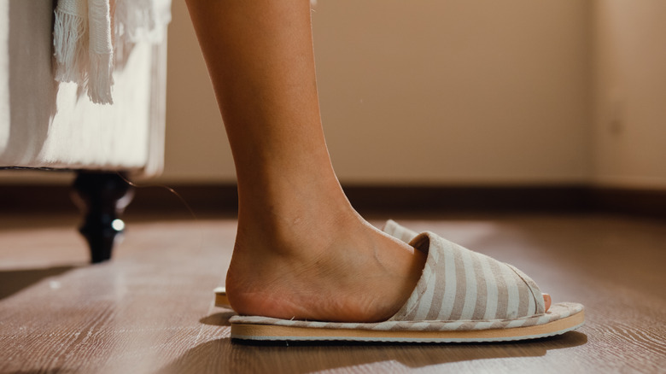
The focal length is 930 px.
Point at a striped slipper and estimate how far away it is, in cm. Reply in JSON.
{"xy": [440, 306], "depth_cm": 72.1}
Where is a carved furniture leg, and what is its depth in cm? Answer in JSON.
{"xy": [102, 209], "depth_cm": 119.0}
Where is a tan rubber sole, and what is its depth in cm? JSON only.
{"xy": [403, 334], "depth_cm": 72.4}
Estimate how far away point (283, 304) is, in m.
0.72
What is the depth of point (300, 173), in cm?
72.4
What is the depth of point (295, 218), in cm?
72.7
